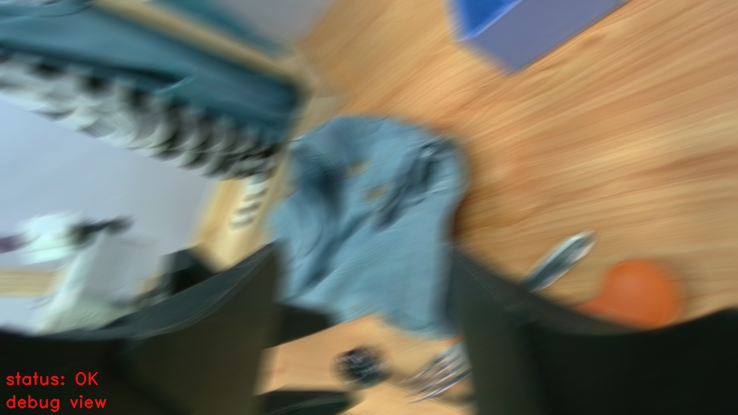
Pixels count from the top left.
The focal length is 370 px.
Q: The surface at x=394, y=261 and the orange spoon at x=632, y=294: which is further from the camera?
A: surface at x=394, y=261
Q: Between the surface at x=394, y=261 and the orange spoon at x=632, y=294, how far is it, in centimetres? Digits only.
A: 18
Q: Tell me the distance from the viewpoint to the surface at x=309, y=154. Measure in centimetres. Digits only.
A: 43
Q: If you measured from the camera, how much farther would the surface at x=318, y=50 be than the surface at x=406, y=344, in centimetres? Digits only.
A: 28
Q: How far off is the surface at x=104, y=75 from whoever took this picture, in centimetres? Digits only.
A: 37
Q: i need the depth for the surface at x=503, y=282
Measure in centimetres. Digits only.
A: 10
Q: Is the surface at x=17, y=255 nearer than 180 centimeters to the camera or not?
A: Yes.
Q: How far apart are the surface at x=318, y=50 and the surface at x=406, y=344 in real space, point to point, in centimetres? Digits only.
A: 51
